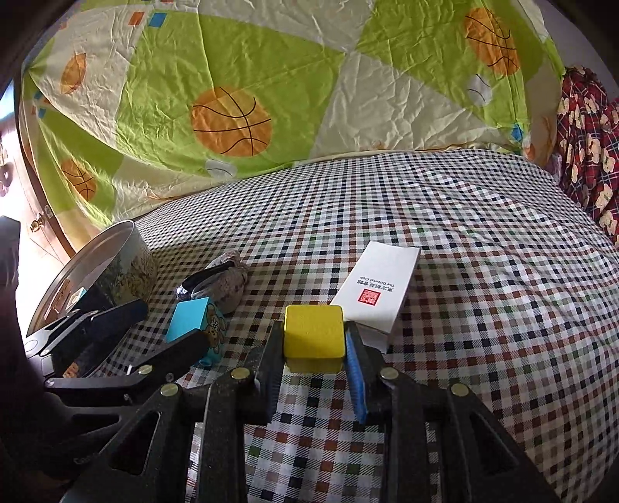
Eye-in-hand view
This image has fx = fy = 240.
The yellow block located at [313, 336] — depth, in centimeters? 10.6 centimeters
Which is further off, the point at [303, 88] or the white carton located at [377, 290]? the point at [303, 88]
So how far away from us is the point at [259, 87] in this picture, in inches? 12.4 inches
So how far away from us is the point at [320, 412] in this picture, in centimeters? 11.4 centimeters
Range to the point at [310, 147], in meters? 0.402 meters
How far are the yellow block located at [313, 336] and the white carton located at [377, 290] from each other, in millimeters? 54 millimeters
